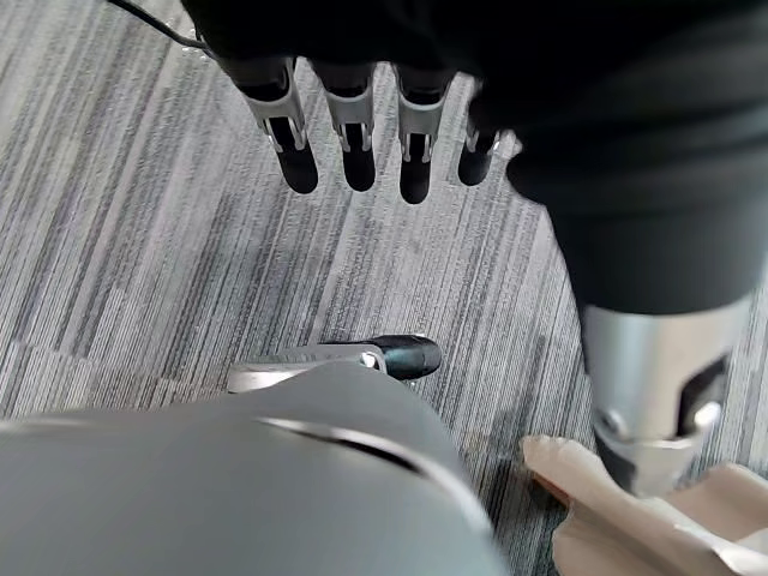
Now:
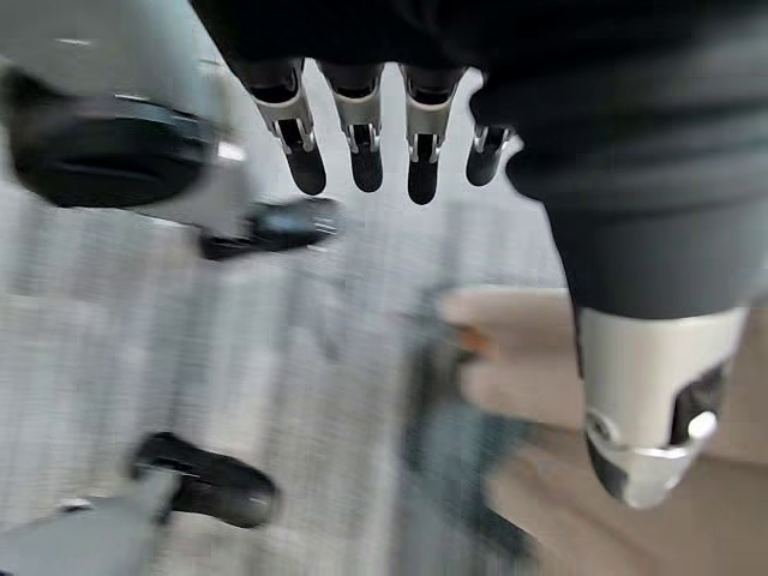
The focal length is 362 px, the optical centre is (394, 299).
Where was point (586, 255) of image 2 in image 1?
on the gripper
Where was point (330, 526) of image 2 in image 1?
out of view
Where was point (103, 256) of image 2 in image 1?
[229, 361]
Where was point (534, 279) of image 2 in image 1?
hidden
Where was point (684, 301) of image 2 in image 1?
on the gripper
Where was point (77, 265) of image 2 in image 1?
[205, 365]
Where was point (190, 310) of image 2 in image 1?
hidden
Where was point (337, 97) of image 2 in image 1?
on the gripper
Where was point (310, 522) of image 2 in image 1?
out of view
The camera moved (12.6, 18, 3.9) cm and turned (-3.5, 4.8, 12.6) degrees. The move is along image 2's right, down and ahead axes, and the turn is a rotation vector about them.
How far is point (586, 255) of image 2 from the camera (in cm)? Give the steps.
Match in image 1: it moves with the camera, so can't triangulate
Depth ≈ 6.3 cm
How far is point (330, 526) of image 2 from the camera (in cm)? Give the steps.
Match in image 1: out of view, so can't triangulate
Depth ≈ 52.7 cm
